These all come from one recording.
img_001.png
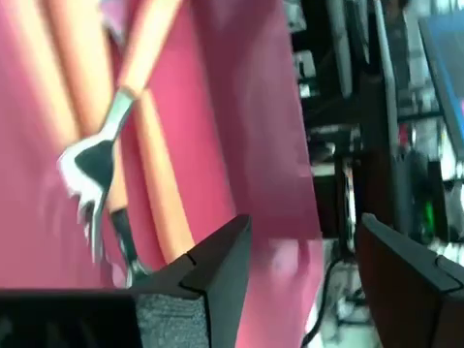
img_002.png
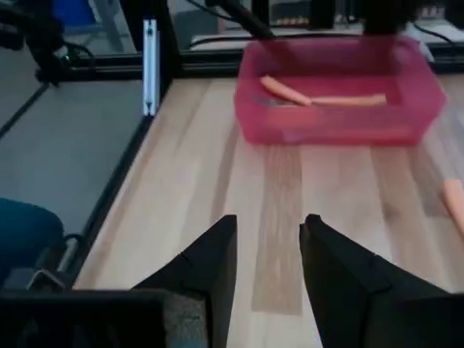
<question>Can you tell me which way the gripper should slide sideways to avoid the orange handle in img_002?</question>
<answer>Left.</answer>
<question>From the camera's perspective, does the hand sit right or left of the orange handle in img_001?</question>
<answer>Right.</answer>
